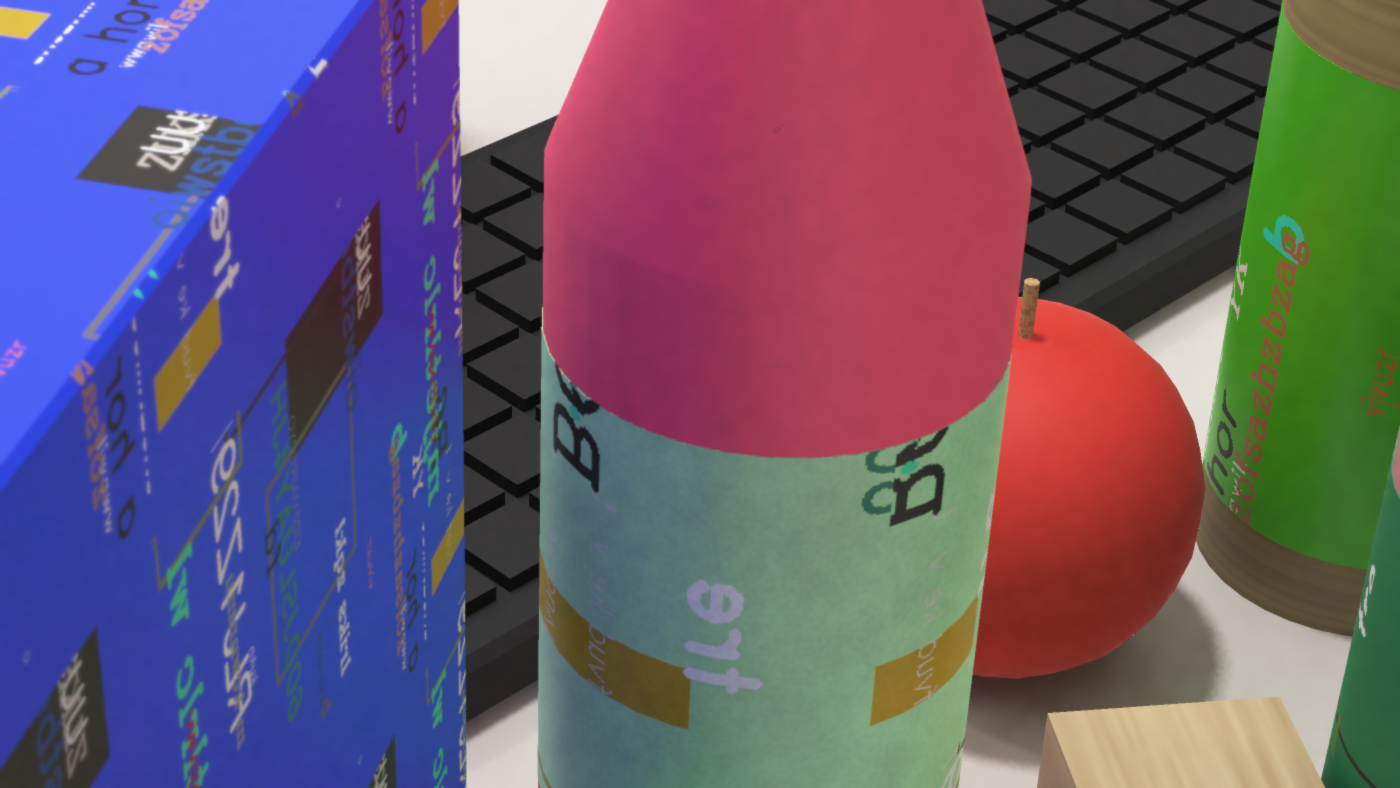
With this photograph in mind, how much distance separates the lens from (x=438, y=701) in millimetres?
332

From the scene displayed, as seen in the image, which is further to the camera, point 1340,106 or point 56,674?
point 1340,106

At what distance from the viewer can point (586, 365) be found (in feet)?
1.098

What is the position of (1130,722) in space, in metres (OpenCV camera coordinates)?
(0.064, 0.049, 0.412)

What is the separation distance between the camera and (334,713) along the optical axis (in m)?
0.289

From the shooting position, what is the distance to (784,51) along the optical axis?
0.308 m

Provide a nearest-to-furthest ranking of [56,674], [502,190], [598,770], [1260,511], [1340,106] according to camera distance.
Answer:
[56,674] → [598,770] → [1340,106] → [1260,511] → [502,190]

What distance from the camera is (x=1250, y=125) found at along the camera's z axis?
24.03 inches

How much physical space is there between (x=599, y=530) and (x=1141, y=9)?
1.147 feet

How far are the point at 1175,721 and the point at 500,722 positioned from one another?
115 mm

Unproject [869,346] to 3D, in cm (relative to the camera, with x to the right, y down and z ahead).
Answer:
(2.0, -0.6, 32.1)

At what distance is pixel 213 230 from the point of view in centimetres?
23.0

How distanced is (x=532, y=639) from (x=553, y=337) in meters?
0.129

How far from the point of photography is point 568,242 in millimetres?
330

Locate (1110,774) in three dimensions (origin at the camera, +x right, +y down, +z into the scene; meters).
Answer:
(0.060, 0.055, 0.402)

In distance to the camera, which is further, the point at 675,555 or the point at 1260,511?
the point at 1260,511

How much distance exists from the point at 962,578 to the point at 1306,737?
135 mm

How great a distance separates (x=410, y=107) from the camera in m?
0.280

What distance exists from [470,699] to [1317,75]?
0.171 metres

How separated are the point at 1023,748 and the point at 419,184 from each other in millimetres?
208

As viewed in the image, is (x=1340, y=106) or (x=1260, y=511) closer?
(x=1340, y=106)

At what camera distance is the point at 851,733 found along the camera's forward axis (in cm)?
35.5

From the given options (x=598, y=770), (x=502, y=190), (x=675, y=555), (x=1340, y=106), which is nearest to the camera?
(x=675, y=555)
